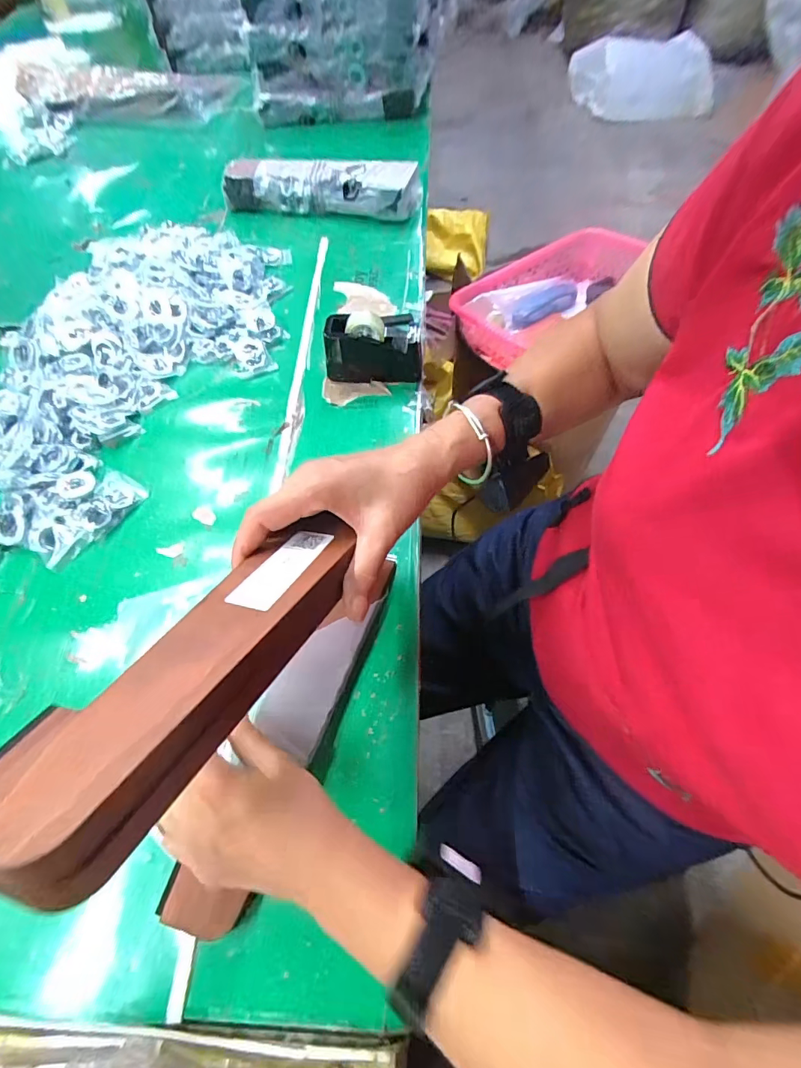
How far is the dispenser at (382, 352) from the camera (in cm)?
53.5
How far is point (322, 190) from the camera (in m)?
0.685
